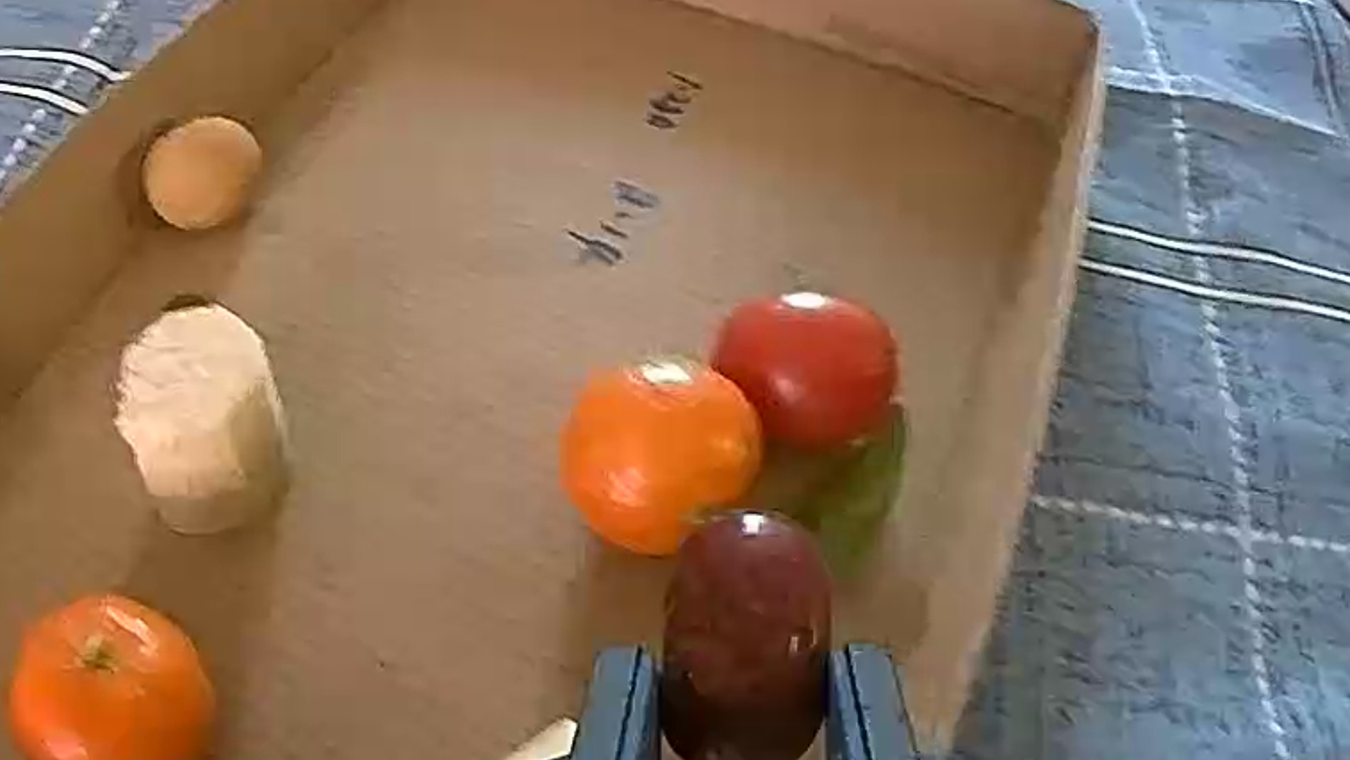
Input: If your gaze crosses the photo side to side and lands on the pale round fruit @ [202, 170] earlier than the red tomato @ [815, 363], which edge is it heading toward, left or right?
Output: right
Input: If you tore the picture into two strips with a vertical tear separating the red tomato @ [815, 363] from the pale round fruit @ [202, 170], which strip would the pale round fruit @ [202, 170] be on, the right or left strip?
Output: left
